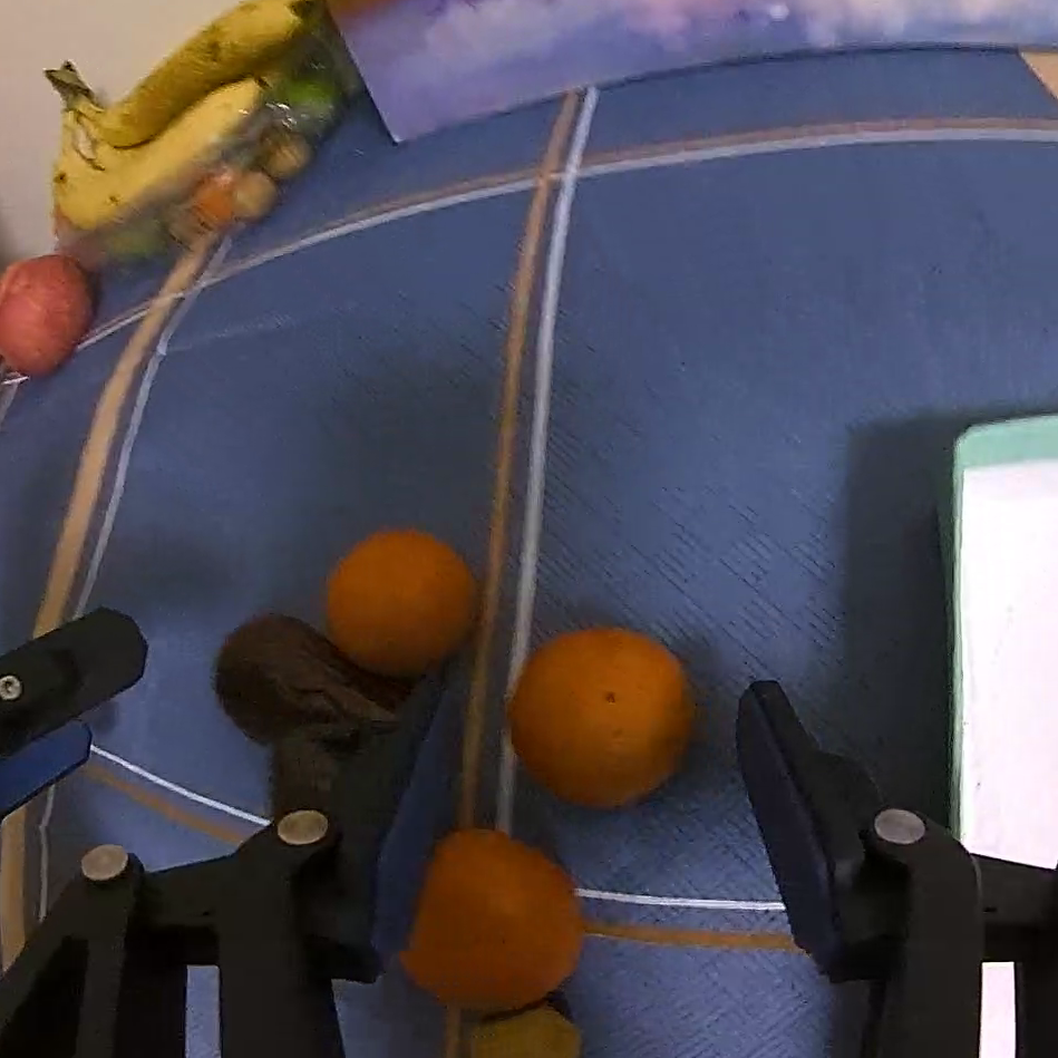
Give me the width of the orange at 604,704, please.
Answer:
1.4 in
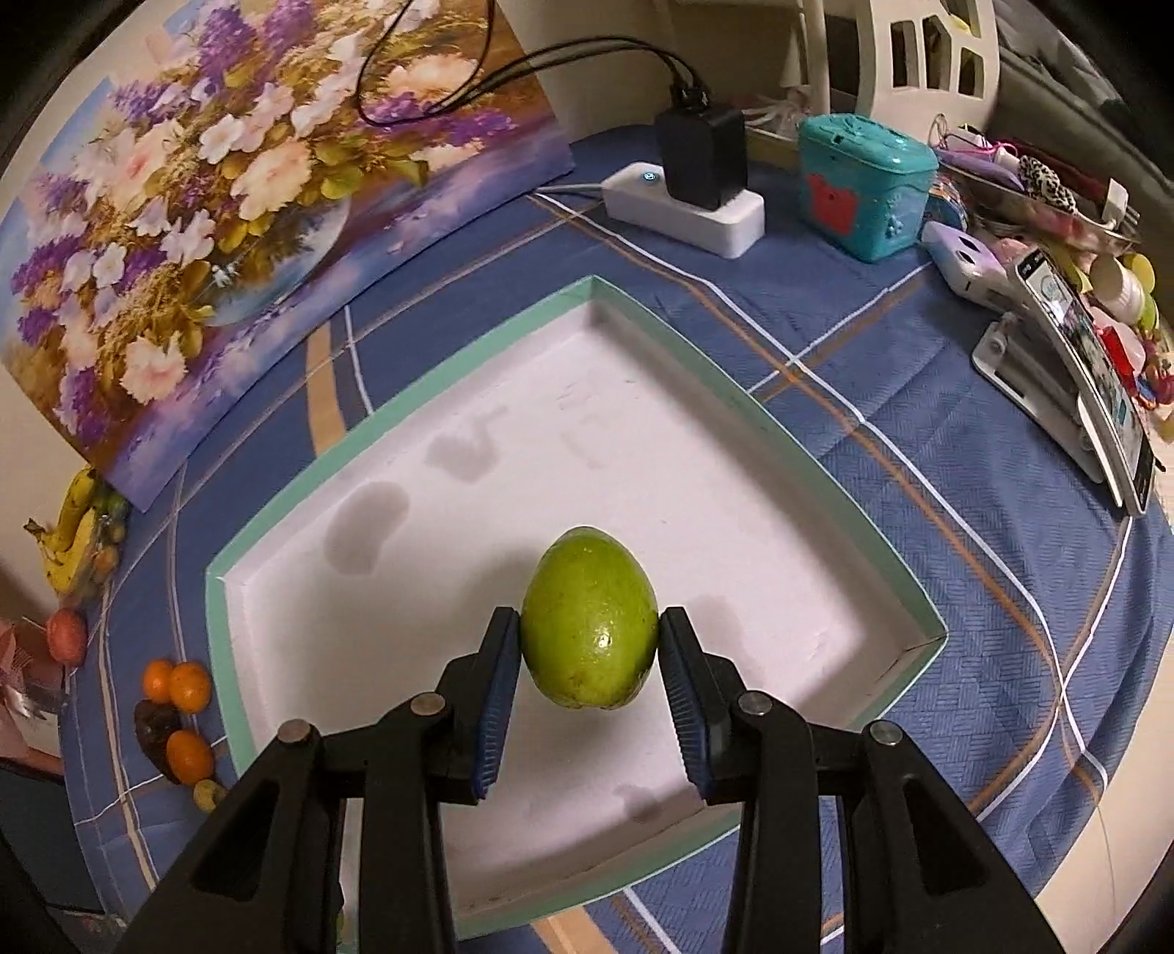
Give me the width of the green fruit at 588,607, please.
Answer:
1.4 in
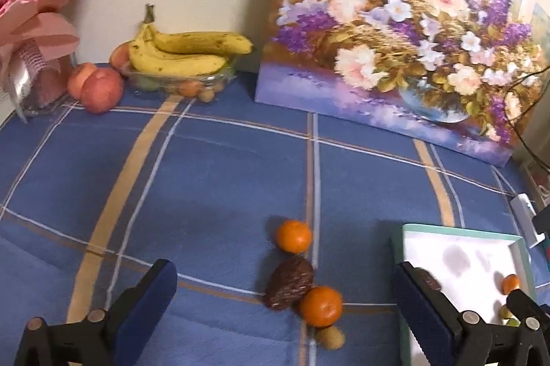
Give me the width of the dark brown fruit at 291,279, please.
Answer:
1.4 in
